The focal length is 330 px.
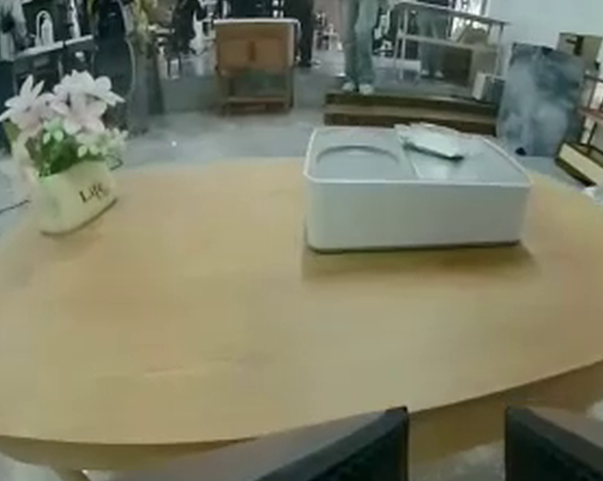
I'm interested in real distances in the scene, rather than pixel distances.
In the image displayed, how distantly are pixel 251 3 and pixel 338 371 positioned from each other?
401.9 cm

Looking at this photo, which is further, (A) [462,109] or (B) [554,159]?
(A) [462,109]

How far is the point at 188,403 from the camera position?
240 mm

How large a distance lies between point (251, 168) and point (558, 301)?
519 mm

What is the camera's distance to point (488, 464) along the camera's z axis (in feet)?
1.609

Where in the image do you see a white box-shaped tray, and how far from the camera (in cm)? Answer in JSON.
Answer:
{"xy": [414, 194], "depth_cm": 32.1}

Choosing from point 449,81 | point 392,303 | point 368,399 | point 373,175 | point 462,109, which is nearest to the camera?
point 368,399

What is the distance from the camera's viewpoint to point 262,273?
356 mm

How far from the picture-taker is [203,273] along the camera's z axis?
36.8 cm

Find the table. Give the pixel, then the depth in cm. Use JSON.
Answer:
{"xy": [197, 316], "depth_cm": 31.5}

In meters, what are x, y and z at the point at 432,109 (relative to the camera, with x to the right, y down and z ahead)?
(1.085, -1.207, 2.713)

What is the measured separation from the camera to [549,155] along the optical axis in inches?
77.91

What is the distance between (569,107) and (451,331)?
99.96 inches

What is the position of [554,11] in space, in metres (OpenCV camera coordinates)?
(2.062, -2.249, 2.083)

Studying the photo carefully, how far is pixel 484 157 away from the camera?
1.264 ft

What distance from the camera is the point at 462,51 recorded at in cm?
323.0

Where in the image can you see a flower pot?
(70, 179)

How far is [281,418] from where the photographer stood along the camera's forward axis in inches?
8.61

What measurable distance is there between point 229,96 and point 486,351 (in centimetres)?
318.0

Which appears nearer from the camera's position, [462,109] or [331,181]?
[331,181]
